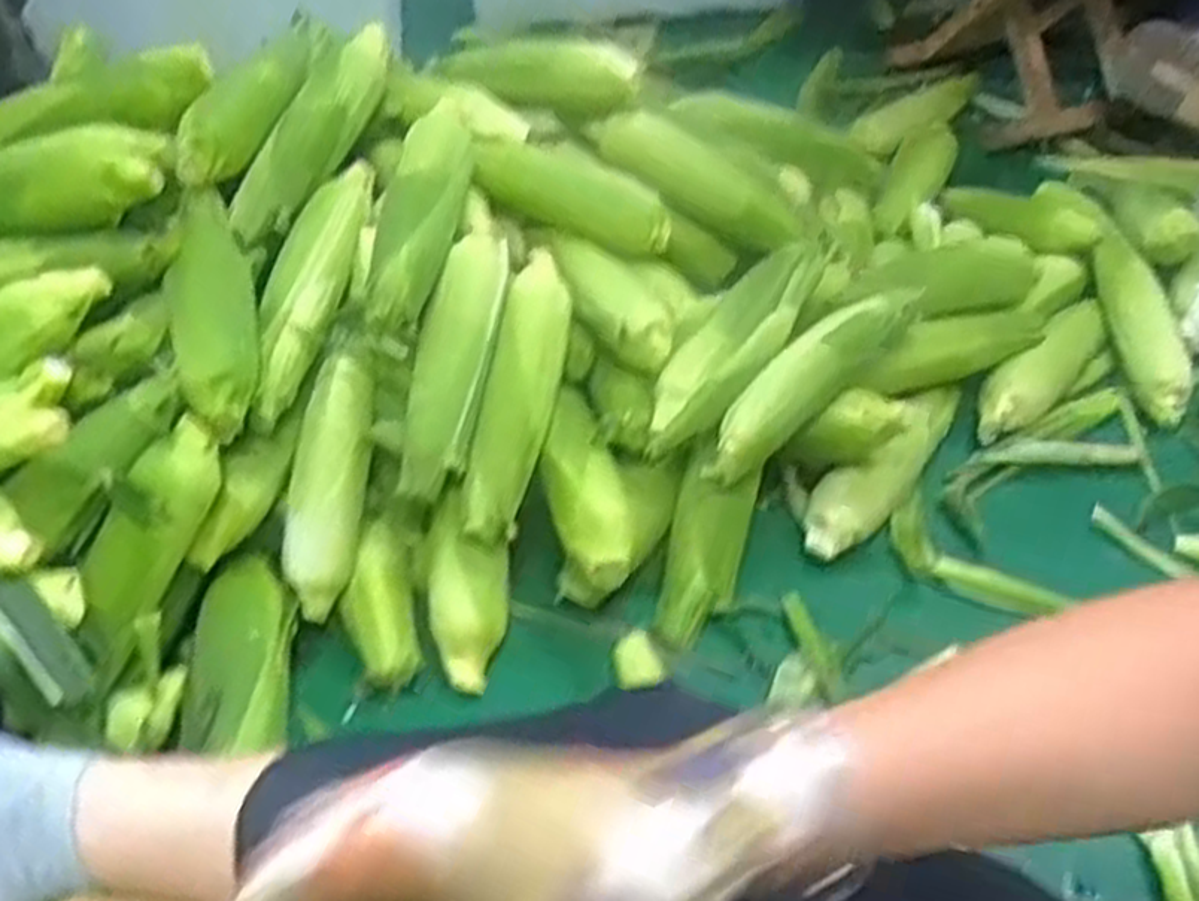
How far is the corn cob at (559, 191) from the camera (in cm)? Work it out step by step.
Opposite edges: (473, 156), (670, 231)
Actual size ~ 17.3 cm
Apparent size = sqrt((670 - 473)**2 + (231 - 156)**2) = 211 px
Focal length ~ 1130 px
Distance from the camera = focal length * actual size / apparent size = 1130 * 17.3 / 211 = 92.6 cm
